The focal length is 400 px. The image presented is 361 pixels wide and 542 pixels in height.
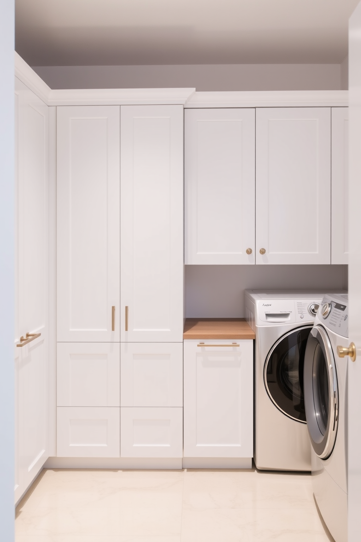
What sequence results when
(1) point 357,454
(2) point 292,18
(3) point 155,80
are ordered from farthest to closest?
(3) point 155,80 → (2) point 292,18 → (1) point 357,454

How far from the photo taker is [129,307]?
7.97 feet

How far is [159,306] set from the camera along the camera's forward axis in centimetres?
243

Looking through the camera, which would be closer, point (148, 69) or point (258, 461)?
point (258, 461)

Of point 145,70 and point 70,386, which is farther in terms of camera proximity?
point 145,70

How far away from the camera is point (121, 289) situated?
7.96 feet

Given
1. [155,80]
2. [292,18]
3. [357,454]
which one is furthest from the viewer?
[155,80]

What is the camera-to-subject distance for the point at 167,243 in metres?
2.42

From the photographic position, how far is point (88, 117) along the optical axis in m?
2.40

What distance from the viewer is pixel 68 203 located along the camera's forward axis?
2.42m

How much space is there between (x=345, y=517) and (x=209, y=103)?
2244 mm

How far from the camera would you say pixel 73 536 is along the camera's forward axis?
1.87 meters

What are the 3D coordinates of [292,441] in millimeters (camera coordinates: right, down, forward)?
(652, 993, 2354)

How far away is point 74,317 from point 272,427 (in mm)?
1345

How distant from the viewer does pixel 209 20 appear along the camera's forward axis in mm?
2305

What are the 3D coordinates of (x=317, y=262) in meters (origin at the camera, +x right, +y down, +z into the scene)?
(0.86, -0.05, 2.52)

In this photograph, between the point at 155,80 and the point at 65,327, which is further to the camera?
the point at 155,80

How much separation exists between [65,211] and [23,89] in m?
0.69

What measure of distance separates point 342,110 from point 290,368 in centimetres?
159

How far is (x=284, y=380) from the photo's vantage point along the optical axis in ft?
7.69

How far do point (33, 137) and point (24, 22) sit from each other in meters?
0.75

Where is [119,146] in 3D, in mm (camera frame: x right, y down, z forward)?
(-360, -735, 2398)

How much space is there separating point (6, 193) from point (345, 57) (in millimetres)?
2756
